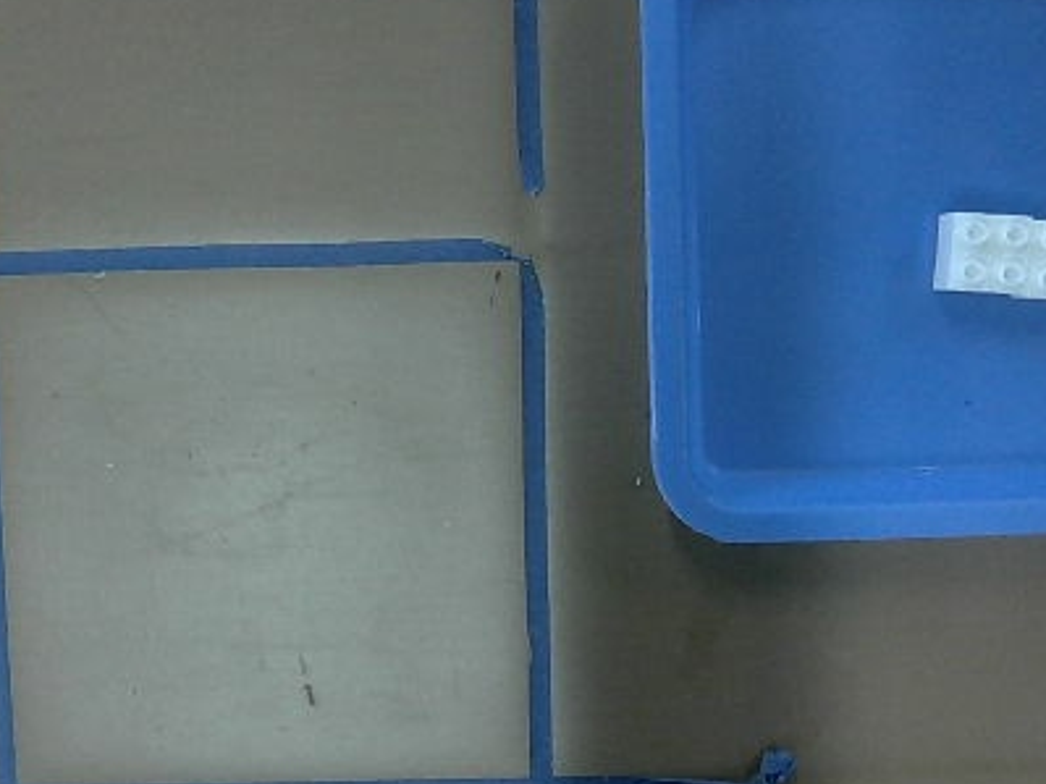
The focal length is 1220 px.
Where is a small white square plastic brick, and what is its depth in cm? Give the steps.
Pixel: (1015, 255)
Edges: (1019, 297), (1025, 216)
Size in pixels = √((1025 - 1019)² + (297 - 216)²) = 81 px
True size ≈ 3.3 cm
Distance from the camera = focal length · true size / size in pixels = 1220 · 3.3 / 81 = 49.7 cm
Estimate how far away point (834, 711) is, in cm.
53.8
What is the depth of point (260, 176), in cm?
52.2
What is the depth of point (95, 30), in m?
0.517
